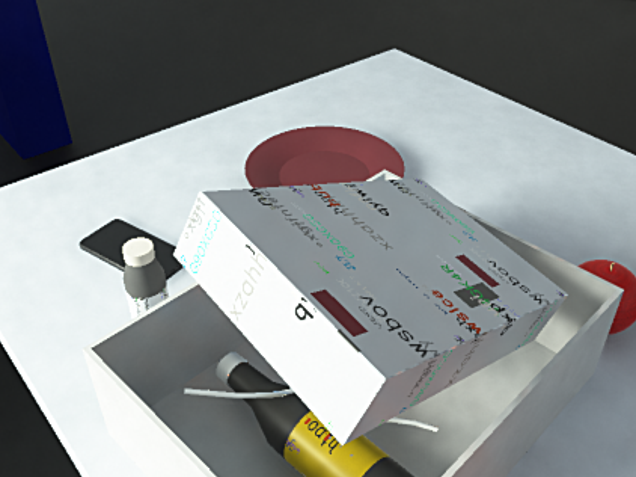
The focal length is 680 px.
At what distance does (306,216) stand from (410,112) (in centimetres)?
69.9

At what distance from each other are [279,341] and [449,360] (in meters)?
0.12

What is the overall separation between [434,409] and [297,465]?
0.16m

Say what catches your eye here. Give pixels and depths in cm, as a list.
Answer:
- plate (320, 157): 105.2 cm
- box (363, 292): 47.1 cm
- bottle (323, 459): 57.7 cm

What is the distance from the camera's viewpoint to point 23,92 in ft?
7.04

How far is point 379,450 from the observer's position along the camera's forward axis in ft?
1.92

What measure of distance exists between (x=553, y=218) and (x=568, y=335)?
0.26m

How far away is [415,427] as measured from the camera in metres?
0.66

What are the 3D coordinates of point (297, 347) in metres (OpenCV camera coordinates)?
(-0.013, 0.071, 0.442)

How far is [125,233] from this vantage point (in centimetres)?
89.9

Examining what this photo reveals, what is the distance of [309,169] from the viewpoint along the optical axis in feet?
3.36

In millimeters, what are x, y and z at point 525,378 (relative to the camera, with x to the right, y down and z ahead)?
(217, 146, 711)

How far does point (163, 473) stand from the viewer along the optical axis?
22.84 inches

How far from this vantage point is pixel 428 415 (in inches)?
26.56

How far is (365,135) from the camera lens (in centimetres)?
107.6
